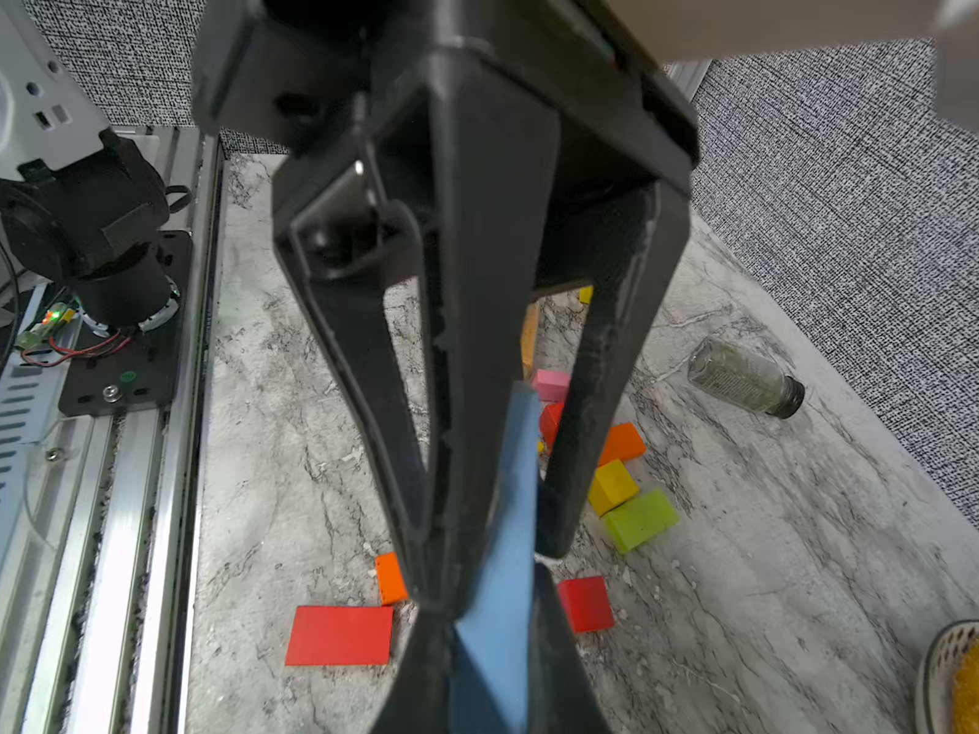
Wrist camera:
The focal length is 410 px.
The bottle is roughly fifty-seven millimetres across.
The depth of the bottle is four hundred forty-three millimetres.
